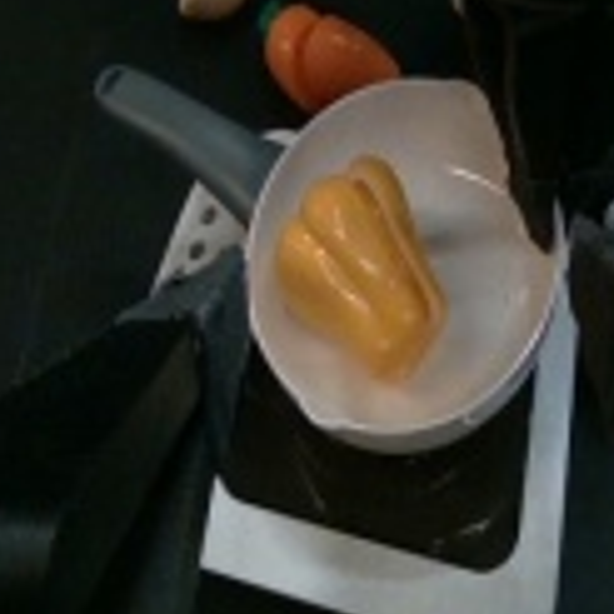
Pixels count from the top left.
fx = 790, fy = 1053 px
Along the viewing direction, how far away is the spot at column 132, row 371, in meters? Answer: Roughly 0.102 m
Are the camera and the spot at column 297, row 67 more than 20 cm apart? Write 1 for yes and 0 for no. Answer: 1
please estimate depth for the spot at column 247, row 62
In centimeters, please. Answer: Roughly 44.2 cm
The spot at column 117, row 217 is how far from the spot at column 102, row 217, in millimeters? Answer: Roughly 8 mm
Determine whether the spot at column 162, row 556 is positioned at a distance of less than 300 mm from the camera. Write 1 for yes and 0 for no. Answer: 1
